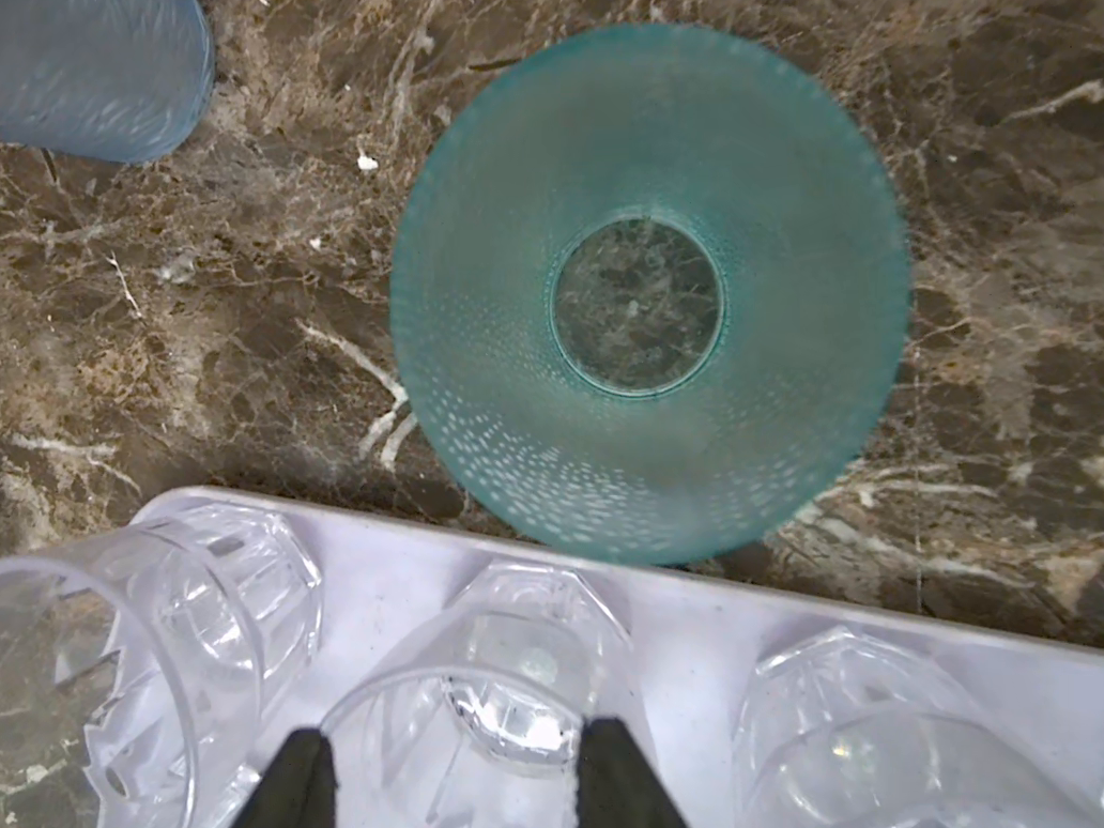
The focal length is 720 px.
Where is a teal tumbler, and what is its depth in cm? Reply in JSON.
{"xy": [648, 295], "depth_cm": 22.3}
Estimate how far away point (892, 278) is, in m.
0.105
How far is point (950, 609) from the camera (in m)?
0.207
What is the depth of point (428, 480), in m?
0.245
